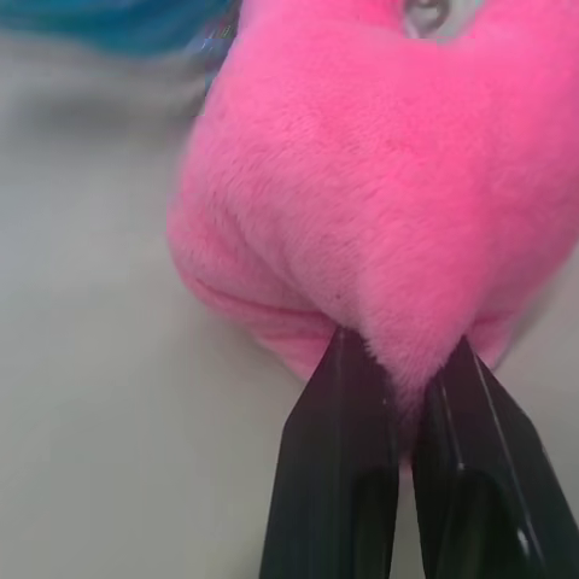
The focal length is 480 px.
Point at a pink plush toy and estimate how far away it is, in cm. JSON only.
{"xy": [390, 186], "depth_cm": 6.8}
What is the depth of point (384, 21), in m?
0.091
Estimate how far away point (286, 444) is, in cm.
6.1
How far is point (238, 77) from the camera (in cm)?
8.0
